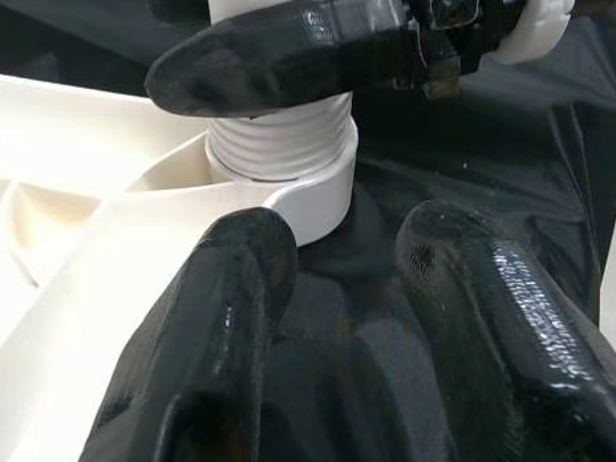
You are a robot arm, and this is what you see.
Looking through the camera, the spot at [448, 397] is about 7.7 centimetres away.
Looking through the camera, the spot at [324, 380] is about 17.5 centimetres away.
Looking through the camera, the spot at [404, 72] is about 14.3 centimetres away.
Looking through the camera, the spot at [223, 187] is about 18.5 centimetres away.
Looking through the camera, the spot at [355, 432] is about 16.5 centimetres away.
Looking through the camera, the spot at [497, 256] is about 7.0 centimetres away.
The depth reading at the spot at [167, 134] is 20.4 centimetres.
